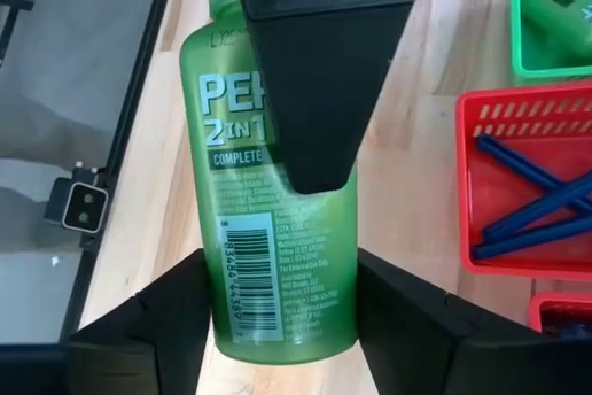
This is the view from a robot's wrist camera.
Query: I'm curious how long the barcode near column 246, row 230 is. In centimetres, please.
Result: 3.1 centimetres
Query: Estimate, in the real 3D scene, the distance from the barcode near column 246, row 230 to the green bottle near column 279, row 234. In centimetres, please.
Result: 0.8 centimetres
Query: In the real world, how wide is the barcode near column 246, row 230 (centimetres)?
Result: 1.3 centimetres
